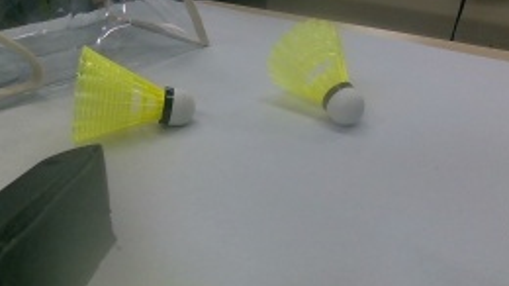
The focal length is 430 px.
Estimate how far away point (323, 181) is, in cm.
24.5
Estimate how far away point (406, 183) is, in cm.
24.1
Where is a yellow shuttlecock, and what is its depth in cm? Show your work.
Position in the image: (306, 63)
Opposite edges: (286, 89), (345, 66)
Size in pixels = √((345 - 286)² + (89 - 66)²) = 63 px
True size ≈ 4.8 cm
Distance from the camera = focal length · true size / size in pixels = 430 · 4.8 / 63 = 32.8 cm
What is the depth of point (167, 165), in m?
0.26
